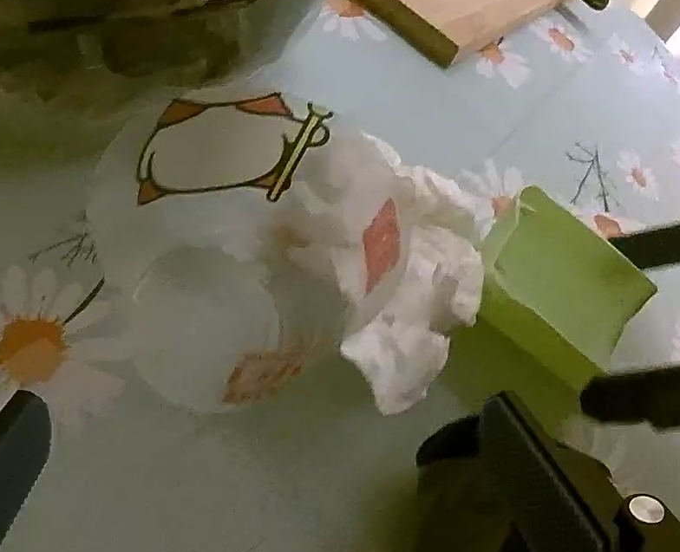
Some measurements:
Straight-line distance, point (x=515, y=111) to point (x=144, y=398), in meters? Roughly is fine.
Around 0.25 m.
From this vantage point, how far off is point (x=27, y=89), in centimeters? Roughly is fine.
Close to 13 cm.
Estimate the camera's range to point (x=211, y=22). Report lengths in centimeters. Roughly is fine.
Looks like 14 cm.
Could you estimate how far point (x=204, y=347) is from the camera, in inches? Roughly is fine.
Somewhere near 6 in.
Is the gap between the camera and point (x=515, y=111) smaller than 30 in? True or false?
true
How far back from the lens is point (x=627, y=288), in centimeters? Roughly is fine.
Approximately 21 cm.
